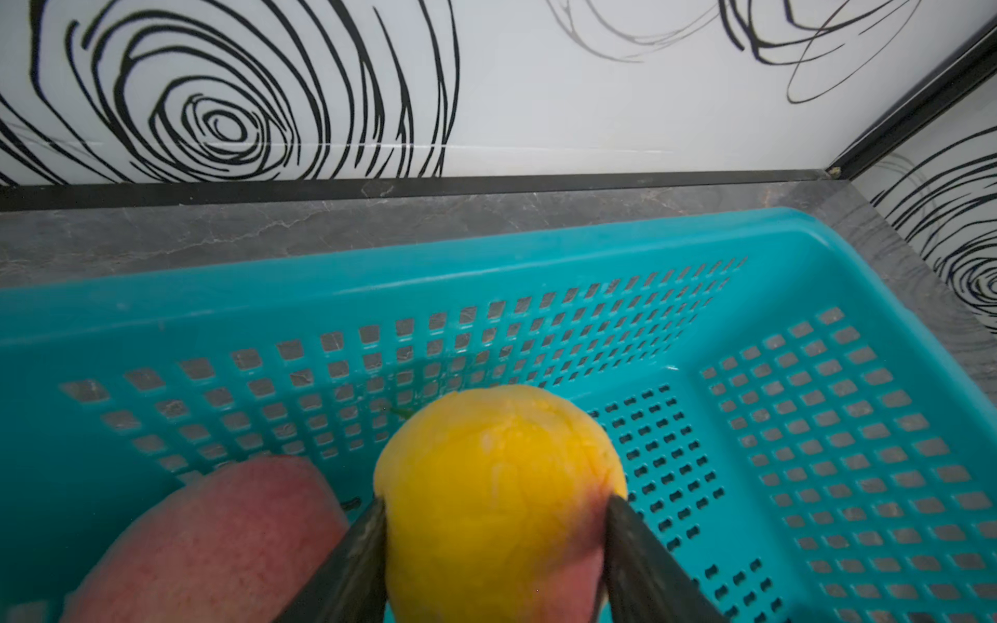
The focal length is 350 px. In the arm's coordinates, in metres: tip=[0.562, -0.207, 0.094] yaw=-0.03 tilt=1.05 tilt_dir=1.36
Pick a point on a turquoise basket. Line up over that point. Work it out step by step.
Turquoise basket: at (797, 424)
Spot straight below the gripper: (495, 512)
Error right in the image ~ 0.186 m
Error up in the image ~ 0.045 m
Image right, in the arm's axes = (cos(yaw), sin(yaw)) = (cos(-0.03), sin(-0.03)) = (1.000, -0.030)
Image up, in the arm's axes = (-sin(yaw), cos(yaw)) = (0.030, 1.000)
Move = error right * image right + error up * image up = 0.186 * (1.000, -0.030) + 0.045 * (0.030, 1.000) = (0.187, 0.039) m
Target = tip + move = (0.562, -0.207) + (0.187, 0.039) = (0.749, -0.168) m
Distance to move = sqrt(0.187**2 + 0.039**2) = 0.191 m
Lined up already (within 0.02 m)? 0.191 >= 0.02, so no
